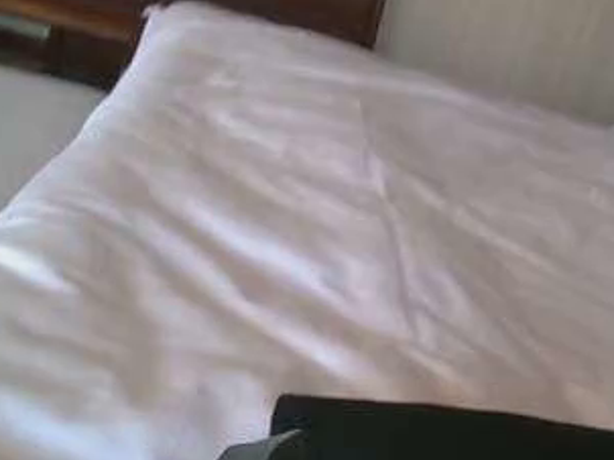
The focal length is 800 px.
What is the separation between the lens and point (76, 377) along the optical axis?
1.367 feet

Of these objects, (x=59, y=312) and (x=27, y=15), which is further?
(x=27, y=15)

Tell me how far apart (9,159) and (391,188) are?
58.2cm

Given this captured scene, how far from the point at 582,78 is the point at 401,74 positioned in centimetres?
243.9

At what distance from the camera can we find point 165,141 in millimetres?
829

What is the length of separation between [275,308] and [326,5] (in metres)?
2.660

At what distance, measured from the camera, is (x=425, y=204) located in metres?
0.810

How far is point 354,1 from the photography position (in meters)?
3.046

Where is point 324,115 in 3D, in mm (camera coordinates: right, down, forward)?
(25, -145, 1037)

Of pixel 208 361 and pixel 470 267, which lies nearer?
pixel 208 361

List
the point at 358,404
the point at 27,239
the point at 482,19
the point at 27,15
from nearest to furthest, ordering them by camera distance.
the point at 358,404
the point at 27,239
the point at 27,15
the point at 482,19

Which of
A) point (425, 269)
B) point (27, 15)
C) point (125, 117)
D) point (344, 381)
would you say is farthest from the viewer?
point (27, 15)

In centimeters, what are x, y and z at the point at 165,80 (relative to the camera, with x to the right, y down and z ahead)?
(-17.6, -19.1, 108.5)

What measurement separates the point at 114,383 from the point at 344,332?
0.156m

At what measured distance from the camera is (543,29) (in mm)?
3548

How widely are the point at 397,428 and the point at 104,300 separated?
8.43 inches

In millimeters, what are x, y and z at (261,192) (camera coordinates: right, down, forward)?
(-38, -33, 746)

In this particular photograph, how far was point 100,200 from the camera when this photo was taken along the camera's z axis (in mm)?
648

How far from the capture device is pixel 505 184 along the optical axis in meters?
0.961

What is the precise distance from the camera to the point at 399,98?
126.4 centimetres

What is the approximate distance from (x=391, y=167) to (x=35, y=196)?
37.8 centimetres

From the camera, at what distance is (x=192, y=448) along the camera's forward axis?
384 millimetres

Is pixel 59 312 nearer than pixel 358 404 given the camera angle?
No
